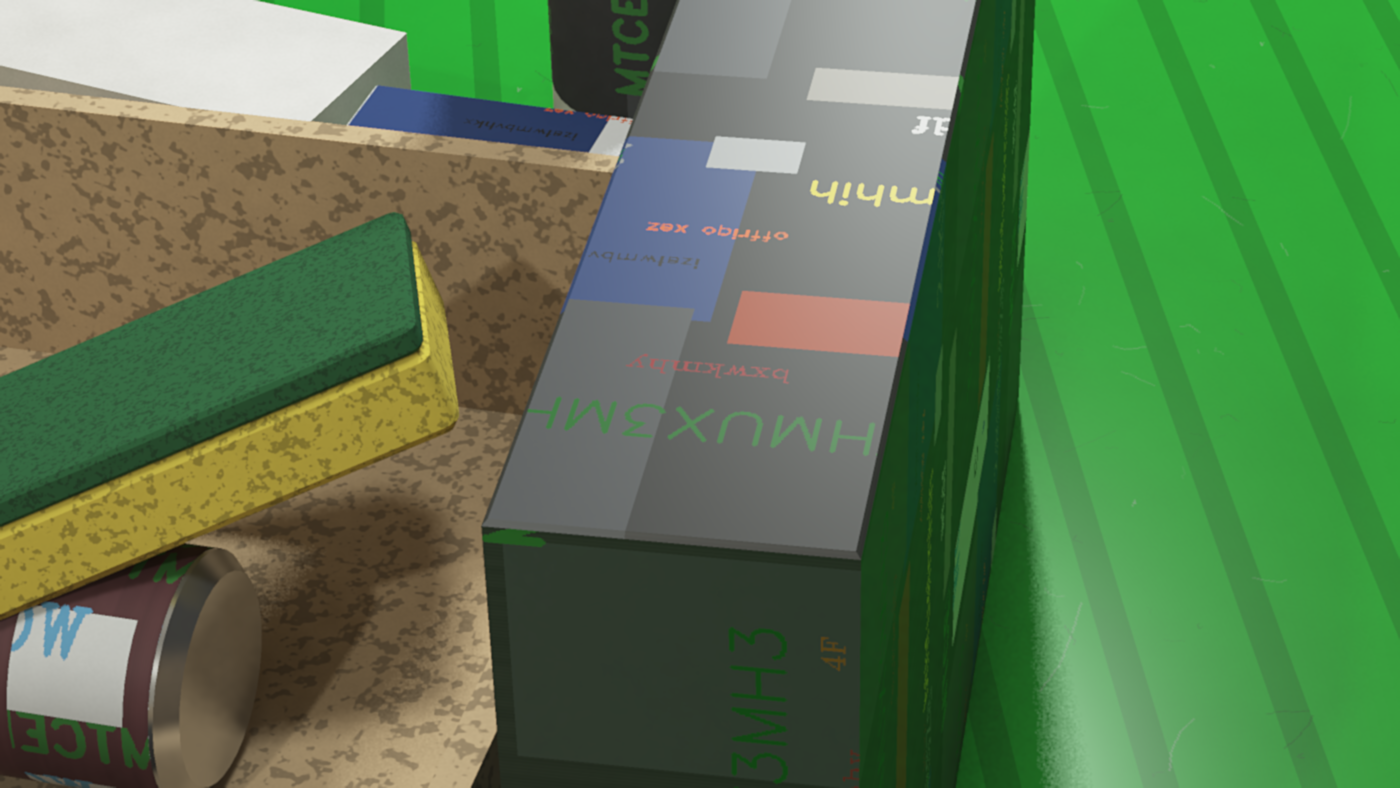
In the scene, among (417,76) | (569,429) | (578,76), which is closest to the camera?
(569,429)

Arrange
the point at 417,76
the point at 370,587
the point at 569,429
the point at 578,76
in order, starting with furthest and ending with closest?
the point at 417,76 > the point at 578,76 > the point at 370,587 > the point at 569,429

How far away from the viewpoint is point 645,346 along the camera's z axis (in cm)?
49.0

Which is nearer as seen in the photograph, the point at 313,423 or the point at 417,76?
the point at 313,423

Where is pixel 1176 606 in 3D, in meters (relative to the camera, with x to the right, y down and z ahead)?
(0.107, 0.048, 0.732)

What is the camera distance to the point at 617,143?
0.77 m

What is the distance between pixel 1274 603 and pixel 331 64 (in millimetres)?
276

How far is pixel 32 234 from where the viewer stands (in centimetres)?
79.9

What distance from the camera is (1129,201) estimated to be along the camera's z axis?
87.2 cm

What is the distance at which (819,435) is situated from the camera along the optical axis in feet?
1.54

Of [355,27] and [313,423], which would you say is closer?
[313,423]

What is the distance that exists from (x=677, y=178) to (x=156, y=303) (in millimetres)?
301

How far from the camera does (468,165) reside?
29.72 inches

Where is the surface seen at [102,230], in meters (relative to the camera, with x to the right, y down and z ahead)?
(-0.145, -0.040, 0.793)

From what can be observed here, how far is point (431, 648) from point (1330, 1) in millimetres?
383

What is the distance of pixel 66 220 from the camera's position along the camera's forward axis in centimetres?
79.4

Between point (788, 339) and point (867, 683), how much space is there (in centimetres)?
5.5

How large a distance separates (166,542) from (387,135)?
146 millimetres

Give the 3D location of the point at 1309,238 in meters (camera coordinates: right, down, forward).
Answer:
(0.160, -0.041, 0.856)

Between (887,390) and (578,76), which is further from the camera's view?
(578,76)

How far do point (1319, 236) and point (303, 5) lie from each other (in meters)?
0.31

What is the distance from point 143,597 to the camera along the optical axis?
25.77 inches

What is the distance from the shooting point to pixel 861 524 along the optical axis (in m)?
0.45
